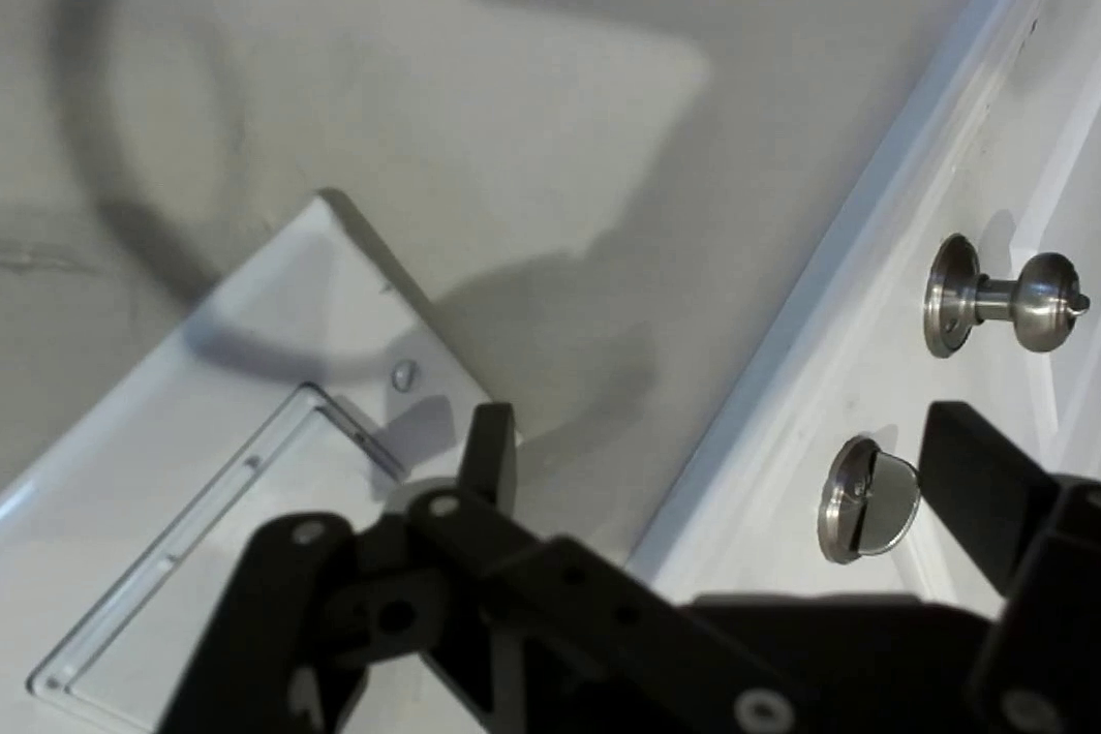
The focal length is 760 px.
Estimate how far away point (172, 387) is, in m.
0.13
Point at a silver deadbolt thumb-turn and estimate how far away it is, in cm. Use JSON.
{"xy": [886, 503], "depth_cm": 35.6}
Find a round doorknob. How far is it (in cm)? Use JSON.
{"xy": [1048, 299], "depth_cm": 37.9}
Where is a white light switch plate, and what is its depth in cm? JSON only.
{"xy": [256, 446], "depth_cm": 14.2}
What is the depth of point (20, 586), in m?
0.12
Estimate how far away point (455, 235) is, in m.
0.17
